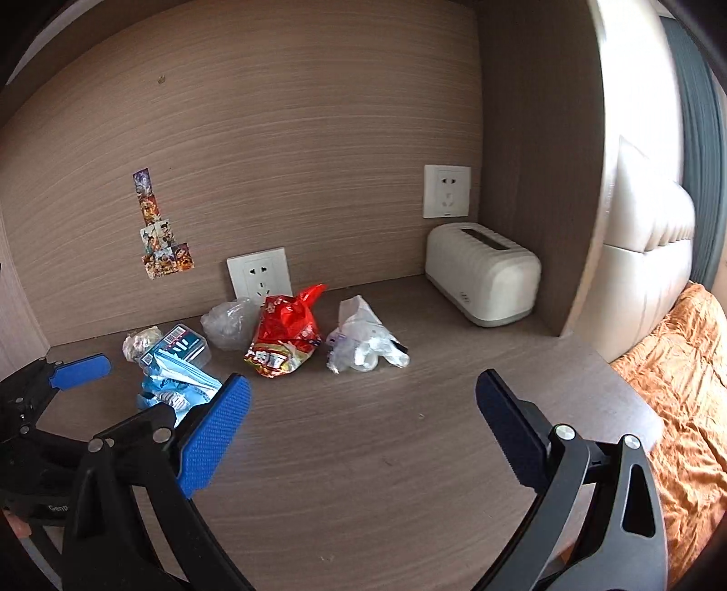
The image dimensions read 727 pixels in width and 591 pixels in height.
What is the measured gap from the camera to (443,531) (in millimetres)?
142

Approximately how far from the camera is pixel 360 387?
273 mm

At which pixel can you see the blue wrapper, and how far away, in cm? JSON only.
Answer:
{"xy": [175, 386], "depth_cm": 19.0}

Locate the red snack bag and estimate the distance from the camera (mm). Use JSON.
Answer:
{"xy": [286, 333], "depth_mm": 286}

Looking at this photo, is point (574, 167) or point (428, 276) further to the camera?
point (428, 276)

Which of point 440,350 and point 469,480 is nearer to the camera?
point 469,480

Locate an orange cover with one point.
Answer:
[681,386]

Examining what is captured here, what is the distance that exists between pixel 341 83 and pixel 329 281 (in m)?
0.29

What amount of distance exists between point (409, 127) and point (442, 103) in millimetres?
71

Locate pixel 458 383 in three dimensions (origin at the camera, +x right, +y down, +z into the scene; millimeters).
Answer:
(98, 88, 267)

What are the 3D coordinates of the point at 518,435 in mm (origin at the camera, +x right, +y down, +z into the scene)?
(50, 44, 72)

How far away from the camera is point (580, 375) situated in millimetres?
250

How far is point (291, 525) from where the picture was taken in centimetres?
15.0

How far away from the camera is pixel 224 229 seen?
1.123 ft

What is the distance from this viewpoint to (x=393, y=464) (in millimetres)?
198

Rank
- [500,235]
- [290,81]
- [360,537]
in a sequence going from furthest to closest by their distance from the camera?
1. [500,235]
2. [290,81]
3. [360,537]

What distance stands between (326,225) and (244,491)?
1.110ft

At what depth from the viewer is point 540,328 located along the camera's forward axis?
33.0 cm

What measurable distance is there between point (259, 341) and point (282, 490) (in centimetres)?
16.3

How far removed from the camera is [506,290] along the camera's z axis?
30.6 centimetres
